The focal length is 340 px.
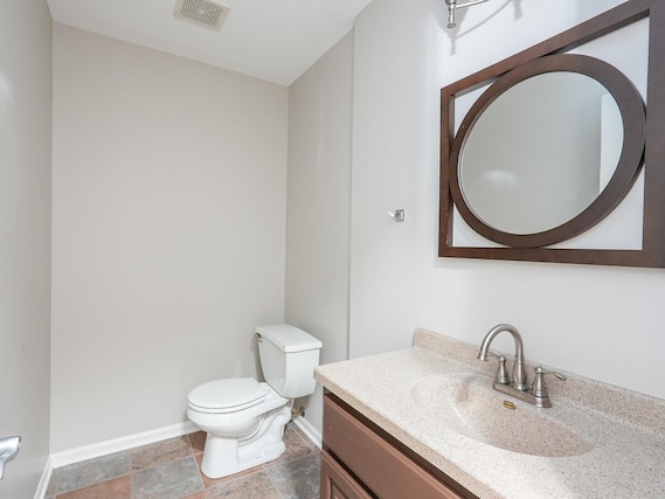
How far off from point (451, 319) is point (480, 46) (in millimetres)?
977

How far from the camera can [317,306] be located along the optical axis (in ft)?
7.21

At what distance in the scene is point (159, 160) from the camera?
214 centimetres

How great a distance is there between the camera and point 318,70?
221 centimetres

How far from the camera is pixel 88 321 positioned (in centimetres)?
196

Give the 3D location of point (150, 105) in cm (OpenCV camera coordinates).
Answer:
(-113, -89, 211)

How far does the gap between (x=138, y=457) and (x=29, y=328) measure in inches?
41.6

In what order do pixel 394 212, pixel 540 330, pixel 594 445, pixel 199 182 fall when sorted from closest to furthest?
pixel 594 445, pixel 540 330, pixel 394 212, pixel 199 182

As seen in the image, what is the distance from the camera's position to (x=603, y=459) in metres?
0.71

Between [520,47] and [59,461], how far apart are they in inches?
115

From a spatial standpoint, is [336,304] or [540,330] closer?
[540,330]

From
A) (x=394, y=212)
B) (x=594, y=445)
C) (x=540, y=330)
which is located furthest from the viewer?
(x=394, y=212)

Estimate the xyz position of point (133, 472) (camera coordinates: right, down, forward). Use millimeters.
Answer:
(-1086, 1218, 1863)

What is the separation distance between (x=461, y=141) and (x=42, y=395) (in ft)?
7.38

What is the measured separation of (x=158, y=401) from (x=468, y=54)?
248 cm

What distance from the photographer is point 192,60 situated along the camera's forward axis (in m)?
2.23

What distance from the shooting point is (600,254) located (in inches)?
35.5

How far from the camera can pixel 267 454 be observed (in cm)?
200

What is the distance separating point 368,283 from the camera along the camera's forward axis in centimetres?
172

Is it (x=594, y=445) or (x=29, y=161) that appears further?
(x=29, y=161)

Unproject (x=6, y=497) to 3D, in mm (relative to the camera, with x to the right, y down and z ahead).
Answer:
(-1077, 818, 1121)

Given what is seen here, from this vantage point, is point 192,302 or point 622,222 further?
point 192,302

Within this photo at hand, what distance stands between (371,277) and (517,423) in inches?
34.7
